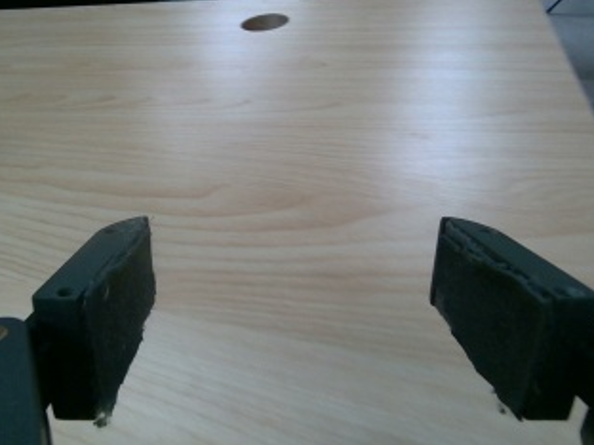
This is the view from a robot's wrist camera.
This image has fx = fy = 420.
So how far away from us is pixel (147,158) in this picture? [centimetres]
Approx. 25.7 cm.
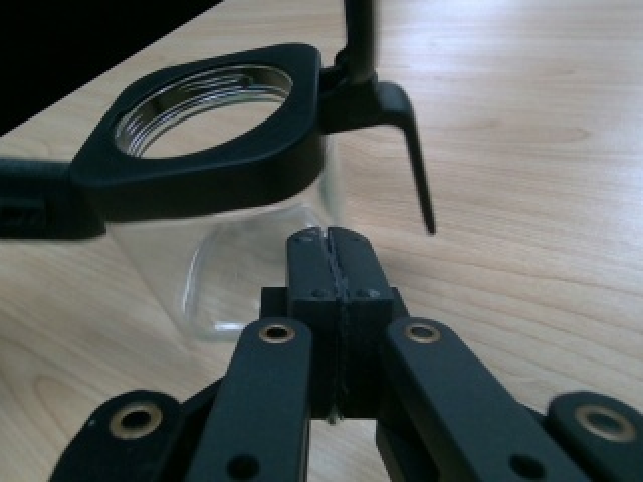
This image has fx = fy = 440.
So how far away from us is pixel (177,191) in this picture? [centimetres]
Approx. 10.9 cm.
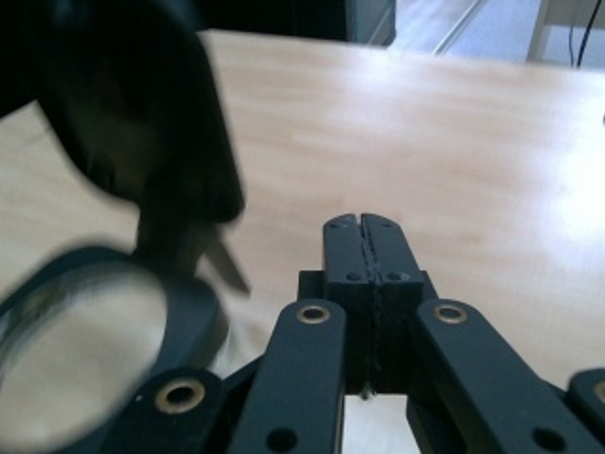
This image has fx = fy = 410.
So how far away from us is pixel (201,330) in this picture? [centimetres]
Approx. 12.1 cm.
